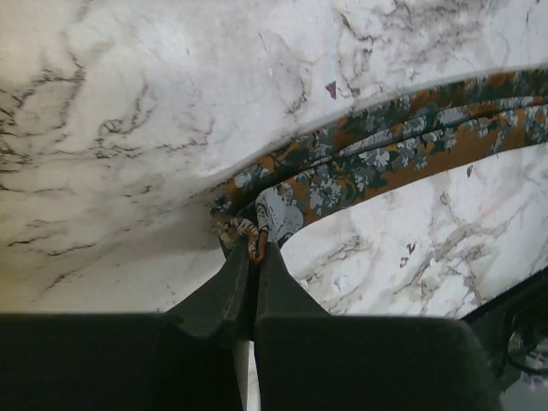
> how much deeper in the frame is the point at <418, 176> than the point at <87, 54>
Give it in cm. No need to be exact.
About 10 cm.
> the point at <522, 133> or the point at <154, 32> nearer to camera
The point at <154, 32>.
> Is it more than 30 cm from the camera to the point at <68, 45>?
Nope.
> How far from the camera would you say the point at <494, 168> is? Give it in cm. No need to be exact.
About 30 cm.
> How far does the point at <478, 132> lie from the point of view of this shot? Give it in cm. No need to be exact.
About 26 cm.
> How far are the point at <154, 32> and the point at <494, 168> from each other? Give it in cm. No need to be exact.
About 28 cm.
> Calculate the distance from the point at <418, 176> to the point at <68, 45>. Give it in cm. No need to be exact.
About 20 cm.
